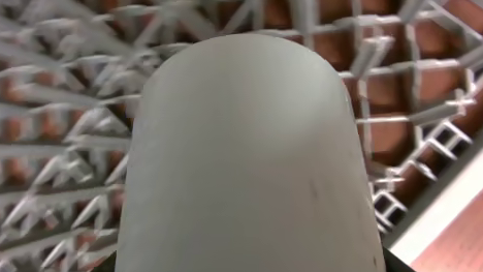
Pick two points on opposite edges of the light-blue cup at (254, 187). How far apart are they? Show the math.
True size ≈ 6.0 cm
Edge pixels: (125, 187), (367, 187)
Size in pixels = 367 - 125 = 242 px
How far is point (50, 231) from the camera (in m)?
0.280
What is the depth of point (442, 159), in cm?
24.0
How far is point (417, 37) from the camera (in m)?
0.241
